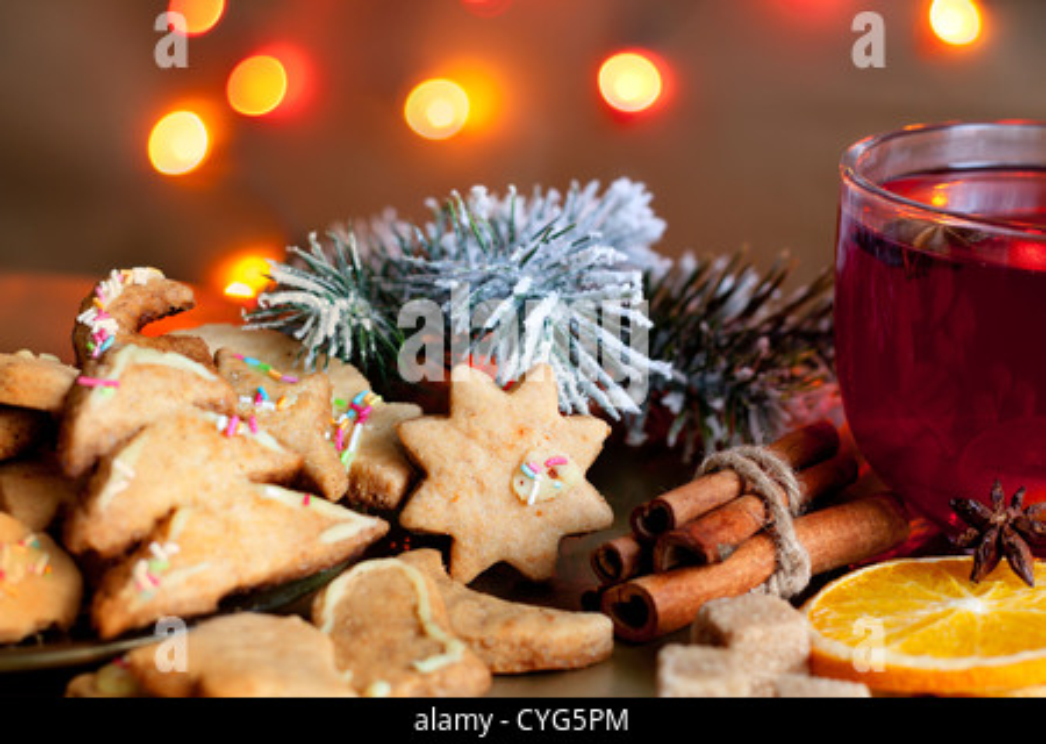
Operator: Could you tell me the width of the star-shaped cookie at (505, 475)?
Robot: 5cm
Operator: Work out how long the cinnamon stick at (754, 566) is.
Robot: 8cm
Operator: What's the depth of the cinnamon stick at (754, 566) in this frame?
Robot: 46cm
Operator: What depth does the camera see the star-shaped cookie at (505, 475) at?
Robot: 47cm
